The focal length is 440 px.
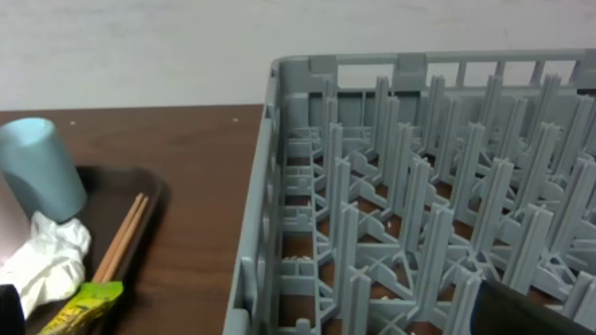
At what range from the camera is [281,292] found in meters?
0.304

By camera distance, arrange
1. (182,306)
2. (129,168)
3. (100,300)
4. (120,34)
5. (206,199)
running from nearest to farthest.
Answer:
(100,300)
(182,306)
(206,199)
(129,168)
(120,34)

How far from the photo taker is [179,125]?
21.90 inches

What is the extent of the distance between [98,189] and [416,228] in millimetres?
307

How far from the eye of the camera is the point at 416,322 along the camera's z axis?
28.7cm

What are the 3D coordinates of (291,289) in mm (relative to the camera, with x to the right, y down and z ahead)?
(-6, 85, 305)

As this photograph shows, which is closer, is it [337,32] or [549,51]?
[549,51]

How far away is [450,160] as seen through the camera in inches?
17.80

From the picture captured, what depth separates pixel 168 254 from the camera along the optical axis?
1.145ft

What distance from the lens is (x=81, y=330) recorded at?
26.9 cm

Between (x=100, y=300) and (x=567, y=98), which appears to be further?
(x=567, y=98)

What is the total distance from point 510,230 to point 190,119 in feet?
1.285

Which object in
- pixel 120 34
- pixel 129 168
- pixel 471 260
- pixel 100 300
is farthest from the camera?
pixel 120 34

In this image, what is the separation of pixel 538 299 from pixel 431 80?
0.240 metres

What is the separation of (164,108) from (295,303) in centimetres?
40.0

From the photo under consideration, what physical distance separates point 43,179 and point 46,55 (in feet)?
0.969

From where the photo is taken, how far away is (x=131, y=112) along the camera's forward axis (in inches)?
23.48

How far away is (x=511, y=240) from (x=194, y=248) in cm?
24.9

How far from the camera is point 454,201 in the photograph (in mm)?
385

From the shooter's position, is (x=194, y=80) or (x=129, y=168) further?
(x=194, y=80)

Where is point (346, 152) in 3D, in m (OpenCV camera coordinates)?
(0.050, -0.016, 0.473)

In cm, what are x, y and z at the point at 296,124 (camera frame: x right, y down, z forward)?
(-0.3, -4.8, 49.1)

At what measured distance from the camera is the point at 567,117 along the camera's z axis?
1.490 ft
